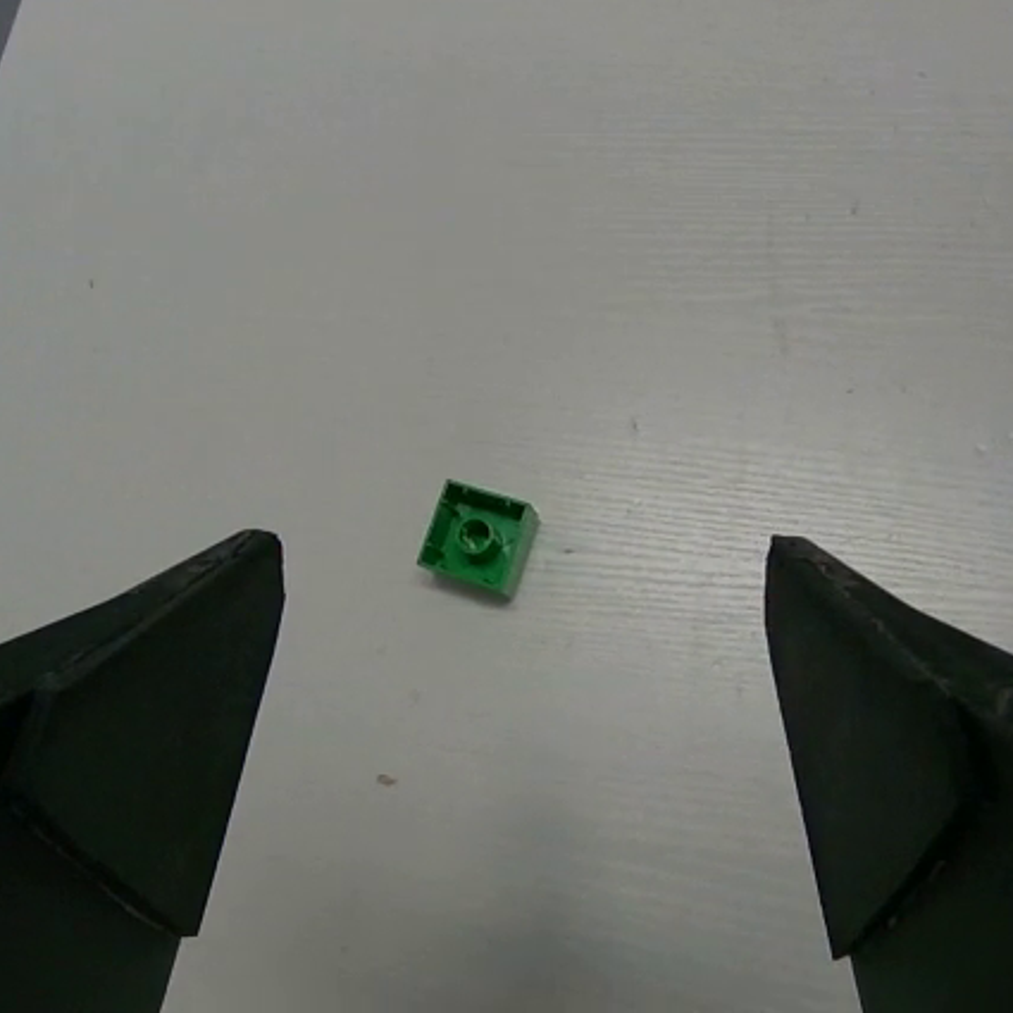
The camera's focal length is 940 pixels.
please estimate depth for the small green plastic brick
0.333 metres, roughly.
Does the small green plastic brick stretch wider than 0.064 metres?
no
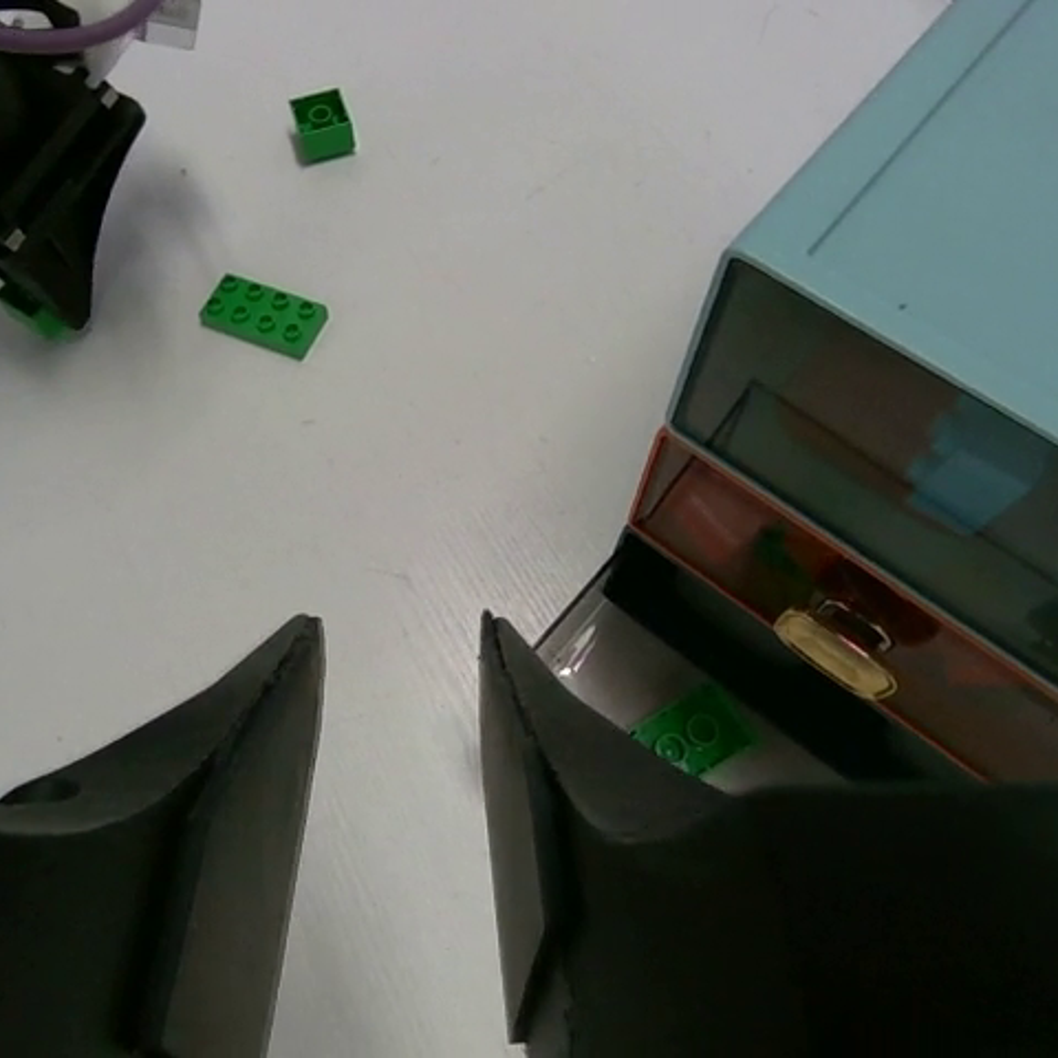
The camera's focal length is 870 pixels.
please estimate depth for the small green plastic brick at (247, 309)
0.466 metres, roughly.
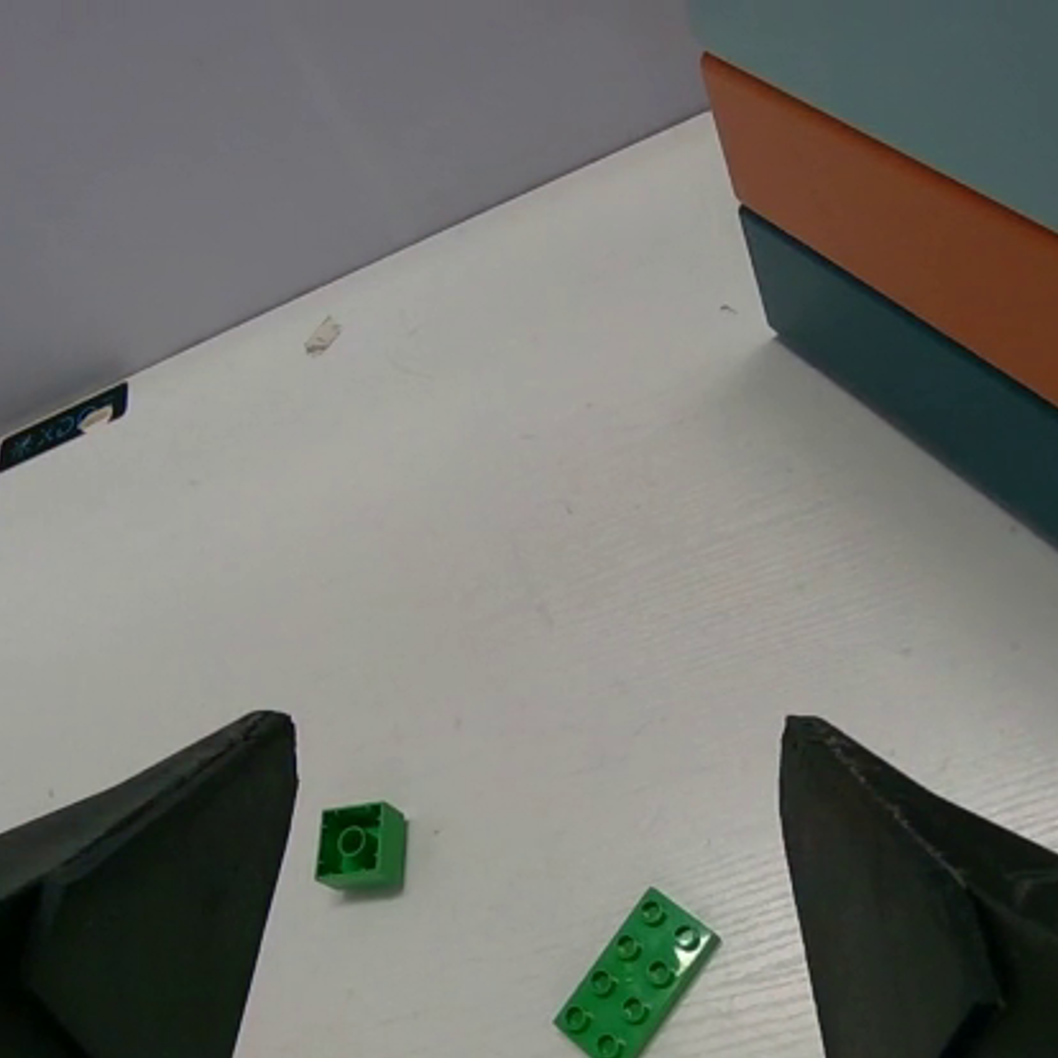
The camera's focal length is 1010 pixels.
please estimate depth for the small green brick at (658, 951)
0.376 metres, roughly.
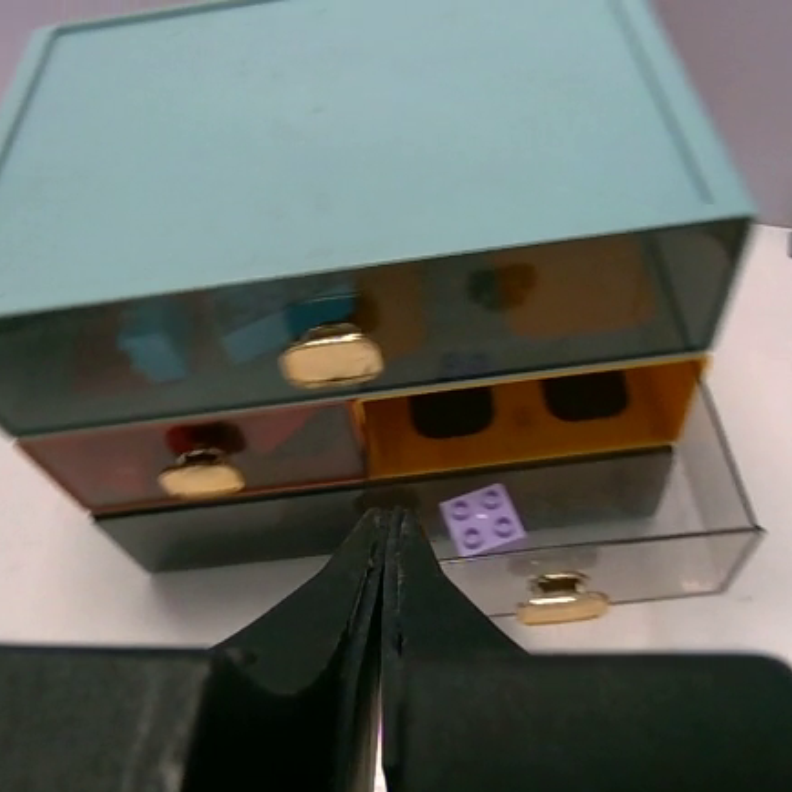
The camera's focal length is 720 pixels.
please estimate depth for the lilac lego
0.345 metres, roughly.
